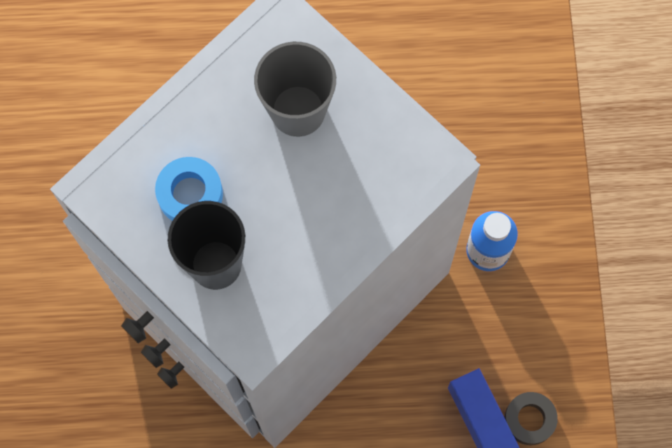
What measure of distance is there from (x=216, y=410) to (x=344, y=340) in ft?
0.90

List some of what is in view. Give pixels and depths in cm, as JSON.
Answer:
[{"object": "cup", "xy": [295, 86], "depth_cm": 133.3}]

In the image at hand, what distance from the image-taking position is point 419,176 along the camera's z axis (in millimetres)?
1313

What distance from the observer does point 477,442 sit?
1.64 meters

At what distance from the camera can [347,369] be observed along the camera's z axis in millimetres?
1645

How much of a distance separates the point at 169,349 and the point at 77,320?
181 mm

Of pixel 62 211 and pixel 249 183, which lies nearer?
pixel 249 183

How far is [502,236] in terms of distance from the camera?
1.61m

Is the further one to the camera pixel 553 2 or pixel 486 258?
pixel 553 2

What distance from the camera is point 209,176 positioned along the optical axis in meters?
1.29

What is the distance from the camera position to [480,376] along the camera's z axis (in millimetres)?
1632

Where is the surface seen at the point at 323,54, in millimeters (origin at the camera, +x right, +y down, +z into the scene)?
(-12, -151, 1262)

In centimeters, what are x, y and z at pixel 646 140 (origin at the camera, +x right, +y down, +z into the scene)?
(53.6, -14.4, 243.8)

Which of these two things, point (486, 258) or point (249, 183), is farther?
point (486, 258)

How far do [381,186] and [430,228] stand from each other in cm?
8.3

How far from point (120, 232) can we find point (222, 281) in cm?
12.3

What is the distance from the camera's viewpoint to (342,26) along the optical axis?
5.926ft

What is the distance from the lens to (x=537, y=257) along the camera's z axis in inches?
67.73
